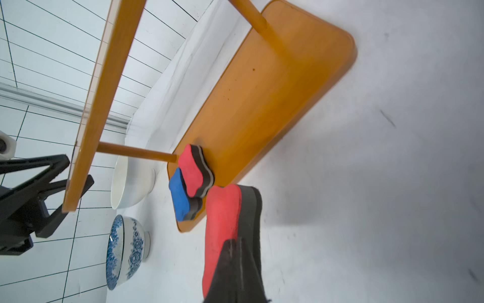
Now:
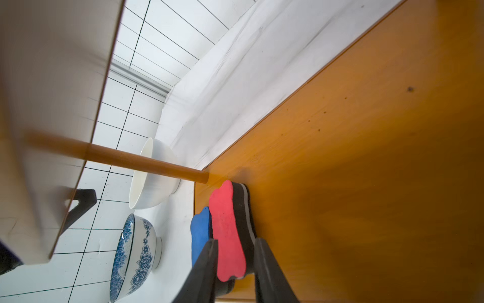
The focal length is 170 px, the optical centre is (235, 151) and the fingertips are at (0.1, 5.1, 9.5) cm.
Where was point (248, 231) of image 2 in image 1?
[203, 165]
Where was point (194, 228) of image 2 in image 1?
[171, 185]
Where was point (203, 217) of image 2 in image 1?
[176, 174]
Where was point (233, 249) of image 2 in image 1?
[195, 175]
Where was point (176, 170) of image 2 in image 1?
[152, 153]
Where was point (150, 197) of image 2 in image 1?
[133, 191]
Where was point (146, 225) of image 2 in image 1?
[134, 220]
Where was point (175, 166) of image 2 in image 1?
[151, 151]
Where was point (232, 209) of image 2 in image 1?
[192, 158]
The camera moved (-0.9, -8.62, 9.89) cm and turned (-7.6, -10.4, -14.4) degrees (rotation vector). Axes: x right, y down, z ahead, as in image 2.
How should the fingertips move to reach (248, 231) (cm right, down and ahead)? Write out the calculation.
Same point in image 1: (203, 165)
Lens distortion: small
With the camera's turn undone = (203, 165) rotated by (7.6, 10.4, 14.4) degrees = (234, 138)
Parallax in y = 138 - 231 = -93 px
Pixels from centre = 138 - 151 = -13 px
Depth = (focal length * move down - pixels from centre * move ahead) / parallax = (170 * (-8.62) - (-13) * 9.89) / (-93) = (-1465.4 - (-128.57)) / (-93) = -1336.83 / (-93) = 14.4 cm
Right of the camera ~ 1.1 cm
Down from the camera ~ 6.3 cm
Offset = (right, down, depth) - fingertips = (1.1, 6.3, 14.4) - (0.1, 5.1, 9.5) = (1.0, 1.2, 4.9) cm
Between the fingers? no
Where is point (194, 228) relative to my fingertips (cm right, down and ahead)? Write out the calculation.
Same point in image 1: (171, 185)
Lens distortion: small
With the camera's turn undone = (171, 185) rotated by (7.6, 10.4, 14.4) degrees = (201, 149)
Parallax in y = 149 - 228 = -79 px
Pixels from centre = 149 - 151 = -2 px
Depth = (focal length * move down - pixels from centre * move ahead) / parallax = (170 * (-8.62) - (-2) * 9.89) / (-79) = (-1465.4 - (-19.78)) / (-79) = -1445.62 / (-79) = 18.3 cm
Right of the camera ~ -4.4 cm
Down from the camera ~ 7.7 cm
Offset = (right, down, depth) - fingertips = (-4.4, 7.7, 18.3) - (0.1, 5.1, 9.5) = (-4.5, 2.6, 8.8) cm
Between the fingers? no
